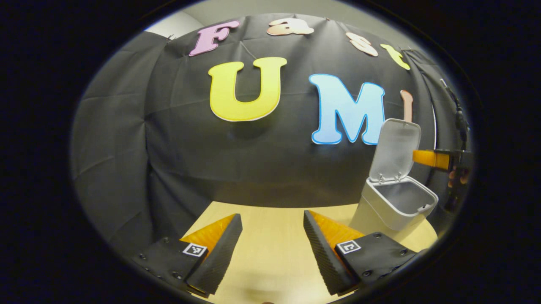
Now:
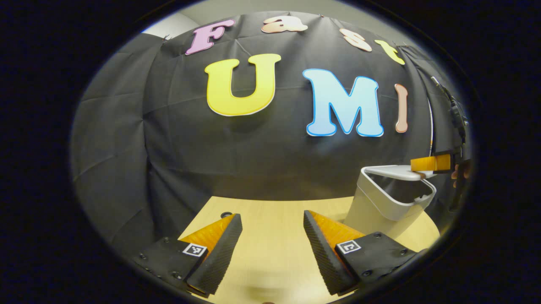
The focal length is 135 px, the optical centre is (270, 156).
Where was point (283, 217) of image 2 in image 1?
[284, 224]
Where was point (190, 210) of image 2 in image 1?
[190, 213]
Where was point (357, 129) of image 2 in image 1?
[363, 137]
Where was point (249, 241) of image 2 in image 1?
[250, 248]
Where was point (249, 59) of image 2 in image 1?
[254, 62]
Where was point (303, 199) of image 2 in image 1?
[306, 206]
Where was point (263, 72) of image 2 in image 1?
[268, 76]
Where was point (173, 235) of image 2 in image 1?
[172, 237]
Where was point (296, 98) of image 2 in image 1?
[302, 104]
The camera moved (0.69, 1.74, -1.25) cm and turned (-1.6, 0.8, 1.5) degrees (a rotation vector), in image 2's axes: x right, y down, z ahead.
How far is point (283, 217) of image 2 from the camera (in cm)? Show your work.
In image 1: (284, 224)
Lens distortion: too large to triangulate
Depth ≈ 57.2 cm
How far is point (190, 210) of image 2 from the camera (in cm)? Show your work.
In image 1: (190, 213)
Lens distortion: too large to triangulate
Depth ≈ 68.3 cm
